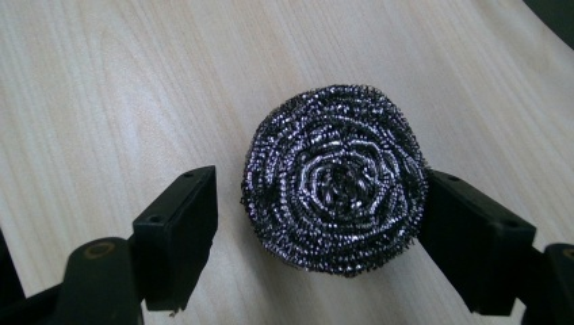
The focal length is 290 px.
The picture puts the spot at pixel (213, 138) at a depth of 0.12 meters.
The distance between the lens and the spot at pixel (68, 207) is 0.12 meters.
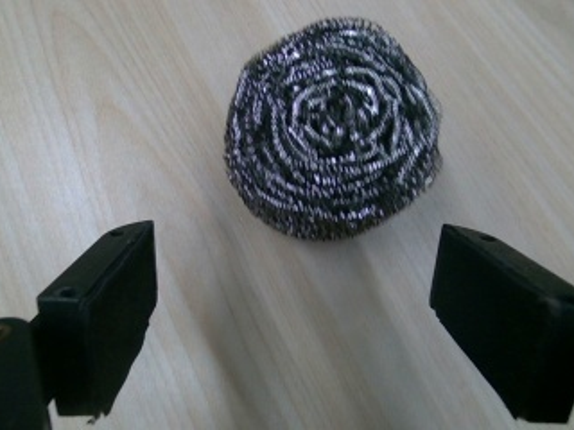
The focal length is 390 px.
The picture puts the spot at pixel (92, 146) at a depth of 0.13 meters.
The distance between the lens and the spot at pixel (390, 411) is 0.12 meters.
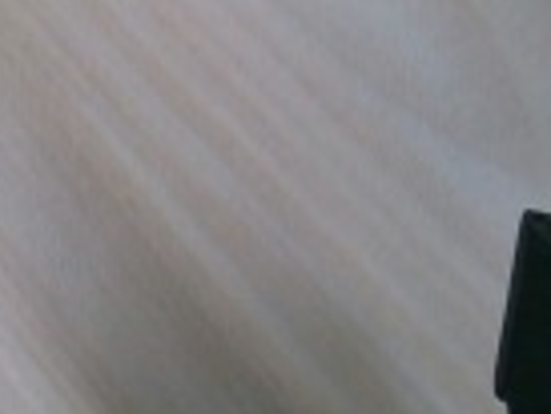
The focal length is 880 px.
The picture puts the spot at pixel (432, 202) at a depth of 0.15 meters.
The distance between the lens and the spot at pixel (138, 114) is 0.14 meters.
